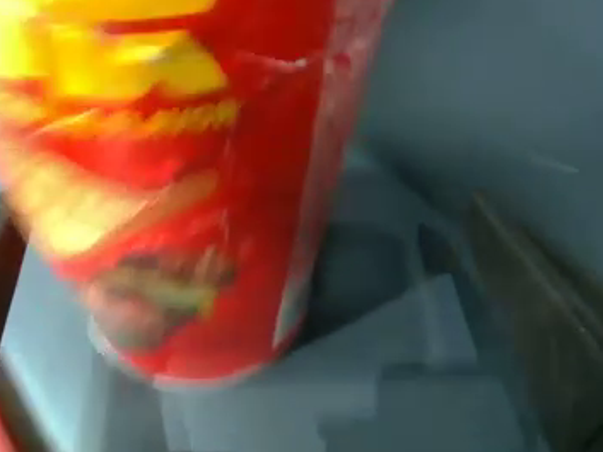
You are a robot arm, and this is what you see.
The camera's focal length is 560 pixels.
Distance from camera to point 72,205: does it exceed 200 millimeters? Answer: no
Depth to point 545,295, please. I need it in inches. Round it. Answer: 4 inches
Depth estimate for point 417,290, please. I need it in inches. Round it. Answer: 8 inches
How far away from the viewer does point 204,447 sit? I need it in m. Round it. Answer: 0.16 meters
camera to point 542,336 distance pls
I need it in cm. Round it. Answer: 10 centimeters
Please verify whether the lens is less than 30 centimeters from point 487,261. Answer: yes
